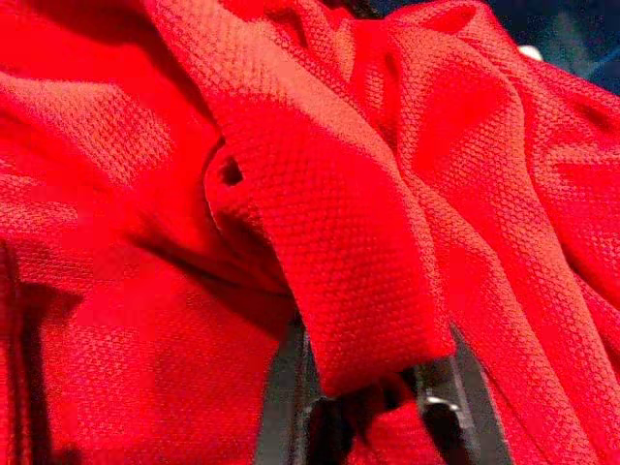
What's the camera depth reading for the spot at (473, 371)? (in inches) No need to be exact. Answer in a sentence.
From where the picture was taken, the spot at (473, 371) is about 3 in away.
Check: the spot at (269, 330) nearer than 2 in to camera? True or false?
False.
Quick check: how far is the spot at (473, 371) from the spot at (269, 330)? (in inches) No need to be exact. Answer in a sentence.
distance from the spot at (473, 371) to the spot at (269, 330) is roughly 2 in
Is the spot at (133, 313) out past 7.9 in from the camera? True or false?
False.
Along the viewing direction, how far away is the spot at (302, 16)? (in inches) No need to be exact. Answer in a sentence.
The distance between the camera and the spot at (302, 16) comes out to 4 in.
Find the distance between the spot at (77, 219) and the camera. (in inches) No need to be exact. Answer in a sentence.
The camera sees the spot at (77, 219) at a depth of 4 in.
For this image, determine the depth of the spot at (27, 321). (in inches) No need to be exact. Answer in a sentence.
Relative to the camera, the spot at (27, 321) sits at a depth of 3 in.
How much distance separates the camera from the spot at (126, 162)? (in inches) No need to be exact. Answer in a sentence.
In this image, the depth of the spot at (126, 162) is roughly 3 in.
